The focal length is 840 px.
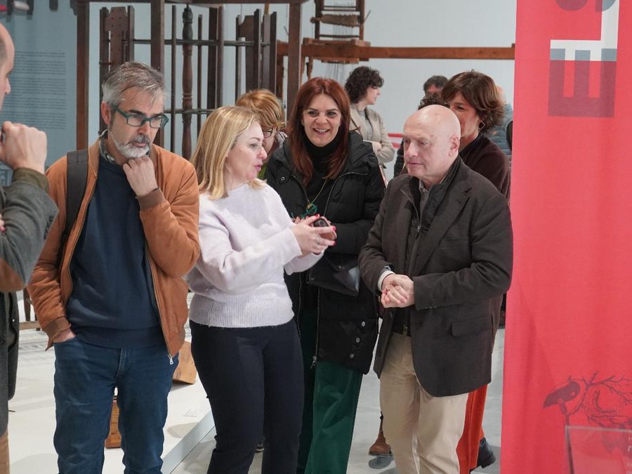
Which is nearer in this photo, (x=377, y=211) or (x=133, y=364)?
(x=133, y=364)

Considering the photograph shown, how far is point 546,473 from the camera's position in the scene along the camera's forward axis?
10.4 feet

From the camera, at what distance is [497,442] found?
14.5ft

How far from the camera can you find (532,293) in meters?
3.08

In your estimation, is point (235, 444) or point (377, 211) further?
point (377, 211)

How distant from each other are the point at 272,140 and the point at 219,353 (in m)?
1.48

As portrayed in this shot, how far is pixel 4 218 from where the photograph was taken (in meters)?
1.77

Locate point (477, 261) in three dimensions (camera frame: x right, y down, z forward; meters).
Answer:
(0.53, 0.08, 2.76)

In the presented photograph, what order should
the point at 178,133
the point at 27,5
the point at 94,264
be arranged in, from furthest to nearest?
1. the point at 178,133
2. the point at 27,5
3. the point at 94,264

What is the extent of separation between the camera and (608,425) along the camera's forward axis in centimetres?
308

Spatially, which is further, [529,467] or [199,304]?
[529,467]

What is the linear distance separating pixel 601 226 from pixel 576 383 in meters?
0.58

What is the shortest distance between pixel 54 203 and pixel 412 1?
28.7 ft

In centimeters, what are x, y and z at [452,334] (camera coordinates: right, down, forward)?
(45, 32, 279)

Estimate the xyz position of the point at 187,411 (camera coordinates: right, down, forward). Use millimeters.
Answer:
(-669, 910, 4393)

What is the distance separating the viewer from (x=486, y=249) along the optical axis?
8.99 feet

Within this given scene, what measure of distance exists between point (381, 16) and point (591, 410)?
773 cm

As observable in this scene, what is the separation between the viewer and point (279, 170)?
3315mm

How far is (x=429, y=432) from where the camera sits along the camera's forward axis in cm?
286

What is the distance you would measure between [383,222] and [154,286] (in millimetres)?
909

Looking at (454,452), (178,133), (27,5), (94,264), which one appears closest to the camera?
(94,264)

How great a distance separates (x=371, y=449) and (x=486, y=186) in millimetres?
1817

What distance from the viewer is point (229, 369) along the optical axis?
2.63 meters
